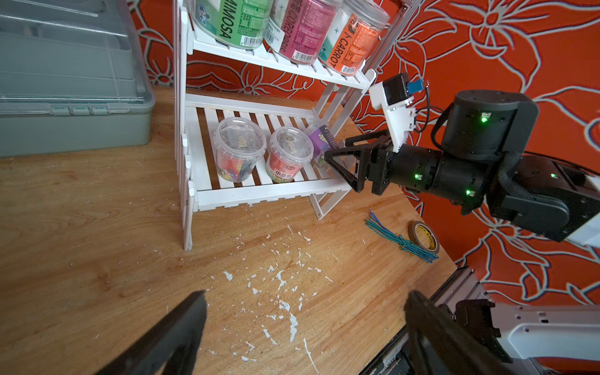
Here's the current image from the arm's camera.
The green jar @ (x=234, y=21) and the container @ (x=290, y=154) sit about 0.16 metres from each other.
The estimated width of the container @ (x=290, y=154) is 0.06 metres.
